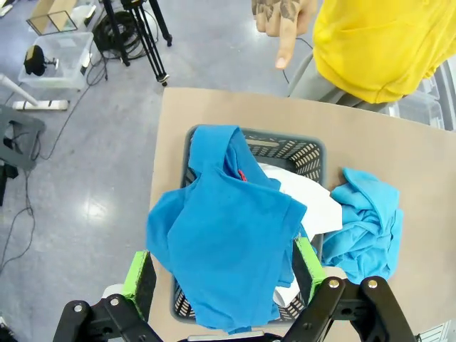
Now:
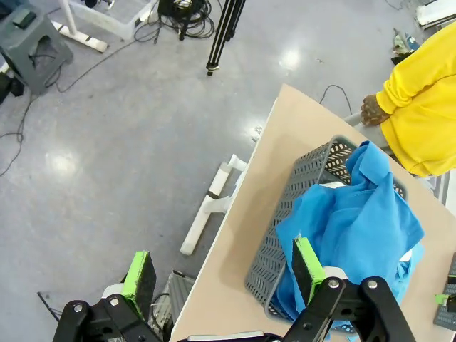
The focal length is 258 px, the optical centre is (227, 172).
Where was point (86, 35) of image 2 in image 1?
[47, 101]
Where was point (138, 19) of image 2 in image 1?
[82, 67]
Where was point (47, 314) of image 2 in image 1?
out of view
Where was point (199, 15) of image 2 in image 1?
[135, 35]
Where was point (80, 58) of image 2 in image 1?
[51, 123]
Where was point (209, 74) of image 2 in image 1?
[164, 85]
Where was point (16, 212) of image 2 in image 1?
[52, 274]
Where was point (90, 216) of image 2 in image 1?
[110, 254]
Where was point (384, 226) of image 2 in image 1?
[216, 225]
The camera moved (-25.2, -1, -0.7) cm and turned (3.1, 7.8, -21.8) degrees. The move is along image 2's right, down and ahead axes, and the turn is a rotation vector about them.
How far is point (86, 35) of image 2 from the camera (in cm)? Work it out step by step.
In image 1: (47, 101)
Lens distortion: too large to triangulate
Estimated depth ≈ 123.5 cm
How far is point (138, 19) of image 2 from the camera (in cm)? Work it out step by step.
In image 1: (82, 67)
Lens distortion: too large to triangulate
Estimated depth ≈ 127.5 cm
